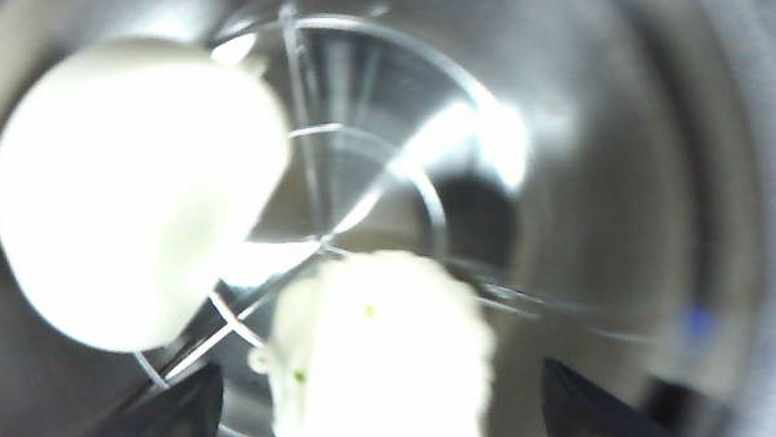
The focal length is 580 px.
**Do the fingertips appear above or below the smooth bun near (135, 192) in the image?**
below

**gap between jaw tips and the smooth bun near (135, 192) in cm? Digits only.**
6.4

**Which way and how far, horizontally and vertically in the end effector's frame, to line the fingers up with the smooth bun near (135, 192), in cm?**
left 5.0, up 4.0

